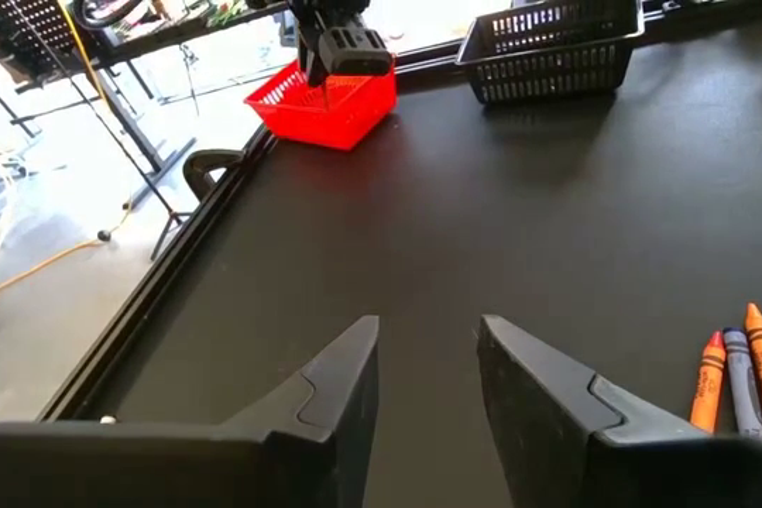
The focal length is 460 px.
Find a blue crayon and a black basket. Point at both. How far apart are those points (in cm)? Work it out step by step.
Blue crayon: at (750, 416), depth ≈ 18.7 cm
Black basket: at (519, 65), depth ≈ 40.9 cm
Gap across the image ≈ 24.0 cm
Depth gap = 40.9 - 18.7 = 22.2 cm
Straight-line distance = √(gap across the image² + depth gap²) = √(24.0² + 22.2²) = 32.7 cm
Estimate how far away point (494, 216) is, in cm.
33.7
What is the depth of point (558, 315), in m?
0.261
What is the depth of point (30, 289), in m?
2.320
